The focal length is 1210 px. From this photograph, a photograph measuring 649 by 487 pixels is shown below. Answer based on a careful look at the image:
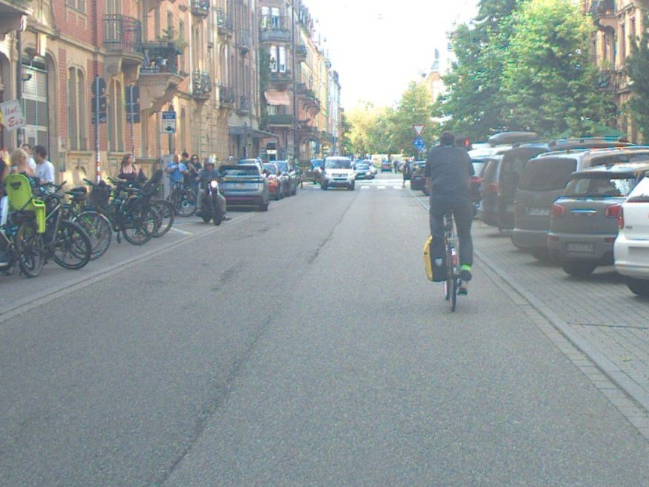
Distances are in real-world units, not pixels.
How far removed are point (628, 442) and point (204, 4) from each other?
50.3 m

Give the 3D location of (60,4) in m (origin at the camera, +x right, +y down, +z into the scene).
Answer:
(-6.67, -5.77, 30.70)

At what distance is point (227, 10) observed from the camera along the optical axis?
212 feet

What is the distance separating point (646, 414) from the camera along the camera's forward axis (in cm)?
750

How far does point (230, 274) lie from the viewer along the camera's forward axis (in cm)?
1671

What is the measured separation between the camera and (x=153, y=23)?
42.9m

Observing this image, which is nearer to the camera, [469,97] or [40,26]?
[40,26]

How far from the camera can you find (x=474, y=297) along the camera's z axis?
1276 cm

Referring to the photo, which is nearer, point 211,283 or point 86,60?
point 211,283

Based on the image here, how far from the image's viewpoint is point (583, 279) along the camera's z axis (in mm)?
15554

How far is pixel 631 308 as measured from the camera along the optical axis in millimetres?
12320

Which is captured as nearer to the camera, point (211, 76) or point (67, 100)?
point (67, 100)

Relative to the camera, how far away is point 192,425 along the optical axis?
23.8 ft

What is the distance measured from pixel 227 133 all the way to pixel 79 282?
49403mm

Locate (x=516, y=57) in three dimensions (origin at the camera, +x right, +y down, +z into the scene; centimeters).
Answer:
(982, -904, 6084)

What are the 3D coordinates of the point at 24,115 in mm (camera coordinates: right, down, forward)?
(-6084, -2501, 24816)

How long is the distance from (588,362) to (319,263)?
31.5ft

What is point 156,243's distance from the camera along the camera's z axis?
22955 mm

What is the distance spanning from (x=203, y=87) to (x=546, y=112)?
1587 centimetres

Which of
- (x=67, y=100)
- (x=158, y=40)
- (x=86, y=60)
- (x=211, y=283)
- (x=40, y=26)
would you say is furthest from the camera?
(x=158, y=40)

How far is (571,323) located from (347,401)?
4.22 m

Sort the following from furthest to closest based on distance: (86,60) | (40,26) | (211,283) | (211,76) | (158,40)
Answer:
(211,76) > (158,40) > (86,60) > (40,26) > (211,283)

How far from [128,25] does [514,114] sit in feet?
108
